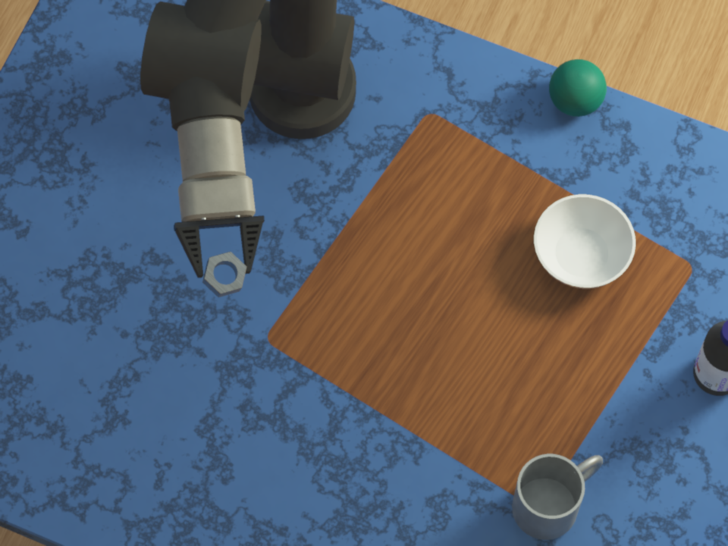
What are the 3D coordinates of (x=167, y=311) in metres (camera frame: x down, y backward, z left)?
(0.043, -2.588, 0.220)

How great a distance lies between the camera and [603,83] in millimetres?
2648

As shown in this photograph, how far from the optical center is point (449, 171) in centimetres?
265.9

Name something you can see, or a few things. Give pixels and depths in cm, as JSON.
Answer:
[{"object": "bowl", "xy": [585, 241], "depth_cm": 262.3}, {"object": "nut", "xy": [230, 262], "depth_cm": 229.1}]

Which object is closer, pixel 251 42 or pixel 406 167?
pixel 251 42

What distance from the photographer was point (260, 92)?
265.7 cm

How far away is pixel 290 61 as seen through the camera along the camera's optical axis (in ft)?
8.392

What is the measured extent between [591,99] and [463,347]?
325 mm

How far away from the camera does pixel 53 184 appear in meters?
2.647

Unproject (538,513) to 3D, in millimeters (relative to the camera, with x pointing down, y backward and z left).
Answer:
(252, -2419, -183)

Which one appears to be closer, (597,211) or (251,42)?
(251,42)

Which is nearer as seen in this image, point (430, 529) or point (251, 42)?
point (251, 42)

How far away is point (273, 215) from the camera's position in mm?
2635

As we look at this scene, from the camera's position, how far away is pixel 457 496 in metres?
2.508

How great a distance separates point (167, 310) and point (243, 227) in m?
0.319

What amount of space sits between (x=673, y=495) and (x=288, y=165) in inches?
22.83

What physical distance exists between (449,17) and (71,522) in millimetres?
1280

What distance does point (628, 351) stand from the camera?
8.450 ft
